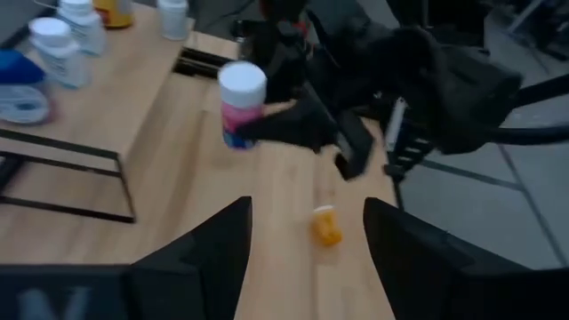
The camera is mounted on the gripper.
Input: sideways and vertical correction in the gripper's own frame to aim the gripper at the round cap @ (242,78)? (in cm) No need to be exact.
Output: Shift 5 centimeters left and 4 centimeters up.
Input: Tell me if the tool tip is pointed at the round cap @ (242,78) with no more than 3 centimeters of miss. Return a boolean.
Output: False
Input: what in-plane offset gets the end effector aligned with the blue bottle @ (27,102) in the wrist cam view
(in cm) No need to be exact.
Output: Left: 32 centimeters and up: 1 centimeter.
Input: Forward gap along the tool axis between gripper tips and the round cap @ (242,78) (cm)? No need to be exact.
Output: ~15 centimeters.
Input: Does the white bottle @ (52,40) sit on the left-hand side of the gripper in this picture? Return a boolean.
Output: True
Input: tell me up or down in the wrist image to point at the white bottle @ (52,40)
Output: Up.
